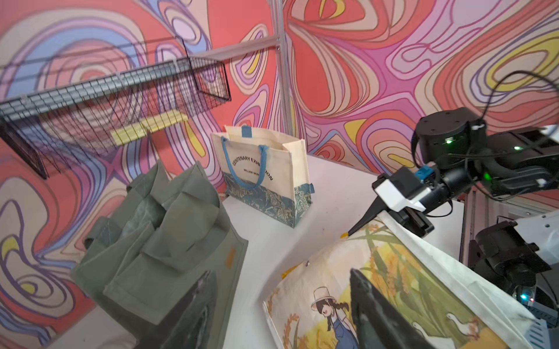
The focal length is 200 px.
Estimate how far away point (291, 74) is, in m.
0.864
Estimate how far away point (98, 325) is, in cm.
48.0
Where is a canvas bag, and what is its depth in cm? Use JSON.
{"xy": [261, 156], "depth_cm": 55.4}
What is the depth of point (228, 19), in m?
0.636
